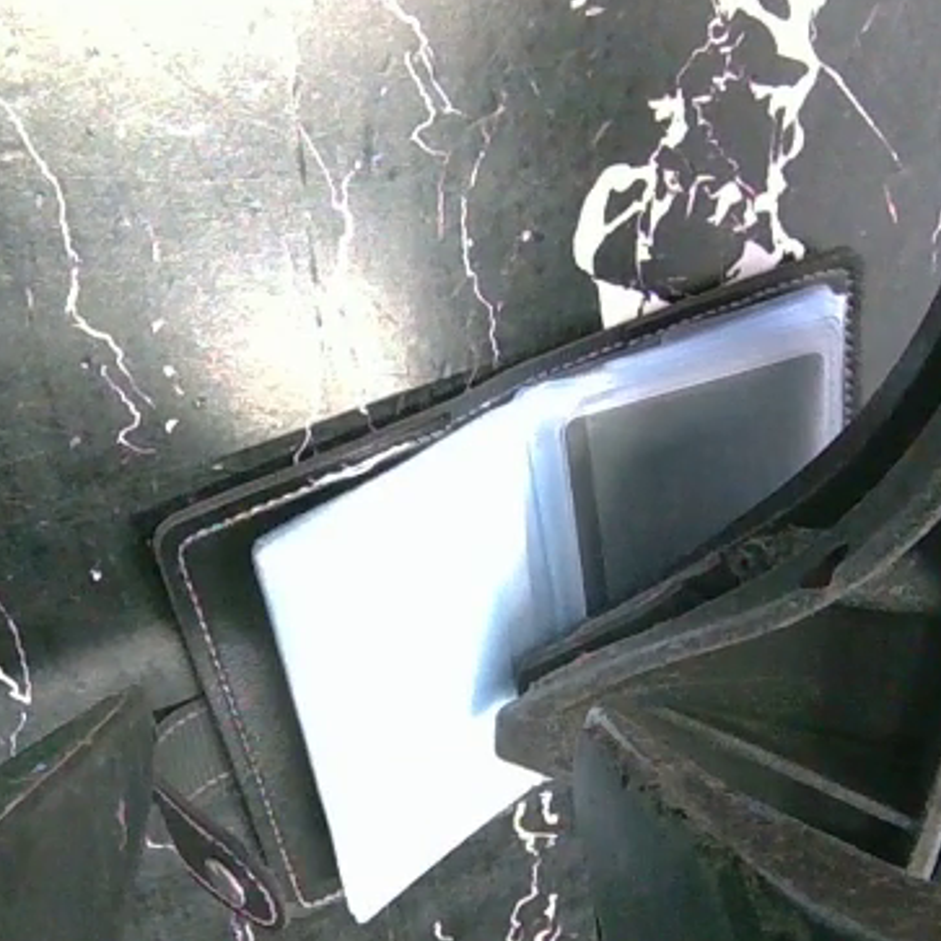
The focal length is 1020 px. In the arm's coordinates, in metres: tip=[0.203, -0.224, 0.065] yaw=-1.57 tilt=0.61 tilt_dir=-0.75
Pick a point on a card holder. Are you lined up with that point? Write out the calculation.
Card holder: at (200, 545)
Where the gripper would land if it went straight down: (262, 609)
Error right in the image ≈ -0.008 m
Error up in the image ≈ 0.010 m
Image right, in the arm's axes = (cos(yaw), sin(yaw)) = (cos(-1.57), sin(-1.57)) = (0.001, -1.000)
Image up, in the arm's axes = (-sin(yaw), cos(yaw)) = (1.000, 0.001)
Move = error right · image right + error up · image up = -0.008 · (0.001, -1.000) + 0.010 · (1.000, 0.001) = (0.010, 0.008) m
Goal = tip + move = (0.203, -0.224) + (0.010, 0.008) = (0.213, -0.216) m
Distance to move = √(0.010² + 0.008²) = 0.013 m
Lined up (within 0.02 m)? 0.013 < 0.02, so yes
